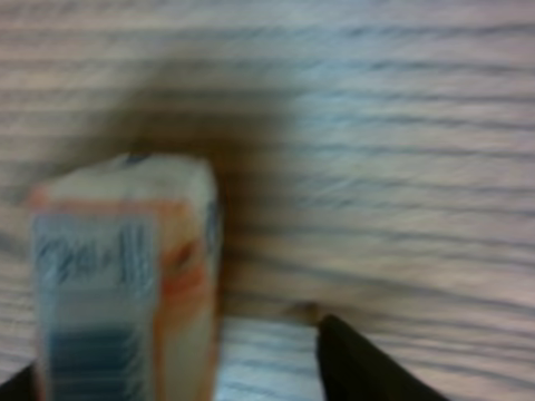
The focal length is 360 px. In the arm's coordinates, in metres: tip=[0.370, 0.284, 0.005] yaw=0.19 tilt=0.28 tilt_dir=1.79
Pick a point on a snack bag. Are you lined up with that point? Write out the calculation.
Snack bag: at (126, 241)
Spot straight below the gripper: (220, 316)
Error right in the picture: about -0.016 m
Error up in the picture: about 0.033 m
Picture right, in the arm's axes = (cos(yaw), sin(yaw)) = (cos(0.19), sin(0.19)) = (0.982, 0.189)
Picture up, in the arm's axes = (-sin(yaw), cos(yaw)) = (-0.189, 0.982)
Move = error right * picture right + error up * picture up = -0.016 * (0.982, 0.189) + 0.033 * (-0.189, 0.982) = (-0.022, 0.029) m
New position = tip + move = (0.370, 0.284) + (-0.022, 0.029) = (0.348, 0.313) m
Distance to move = sqrt((-0.022)^2 + 0.029^2) = 0.036 m
Lined up (within 0.02 m)? 0.036 >= 0.02, so no
